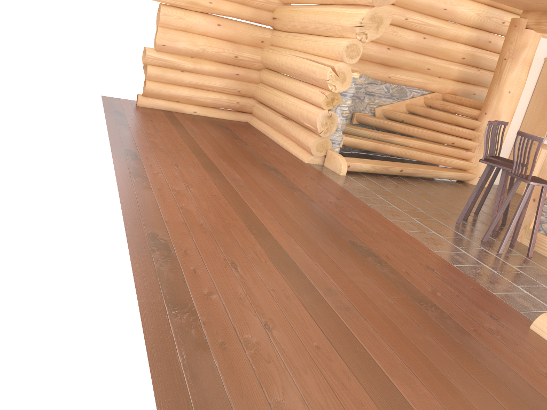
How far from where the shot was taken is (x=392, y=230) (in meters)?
5.28

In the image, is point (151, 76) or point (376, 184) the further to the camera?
point (151, 76)

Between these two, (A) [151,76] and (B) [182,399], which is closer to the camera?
(B) [182,399]

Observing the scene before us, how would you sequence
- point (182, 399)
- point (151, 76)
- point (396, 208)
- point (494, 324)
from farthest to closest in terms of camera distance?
point (151, 76), point (396, 208), point (494, 324), point (182, 399)

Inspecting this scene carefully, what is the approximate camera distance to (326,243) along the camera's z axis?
14.8 feet

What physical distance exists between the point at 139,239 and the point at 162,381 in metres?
1.63

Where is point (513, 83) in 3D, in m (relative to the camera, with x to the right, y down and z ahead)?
(4.16, -2.12, 8.21)

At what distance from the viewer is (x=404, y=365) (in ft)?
9.43

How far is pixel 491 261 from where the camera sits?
495 centimetres

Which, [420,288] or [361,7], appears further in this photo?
[361,7]

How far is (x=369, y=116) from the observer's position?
8.98m

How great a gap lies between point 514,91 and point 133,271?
758cm

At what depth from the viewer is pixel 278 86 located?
9.01m

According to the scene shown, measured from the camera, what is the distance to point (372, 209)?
5.91 m

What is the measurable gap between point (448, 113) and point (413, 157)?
51.5 inches

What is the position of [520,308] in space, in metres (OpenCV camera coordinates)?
(2.08, 0.88, 3.99)

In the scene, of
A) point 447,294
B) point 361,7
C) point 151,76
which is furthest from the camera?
point 151,76

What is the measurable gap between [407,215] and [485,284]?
173 centimetres

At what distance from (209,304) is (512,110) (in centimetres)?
740

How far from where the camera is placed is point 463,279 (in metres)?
4.35

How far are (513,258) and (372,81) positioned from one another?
15.7ft

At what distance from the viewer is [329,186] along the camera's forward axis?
21.4ft

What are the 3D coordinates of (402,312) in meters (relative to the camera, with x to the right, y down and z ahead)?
(0.96, 0.80, 3.52)
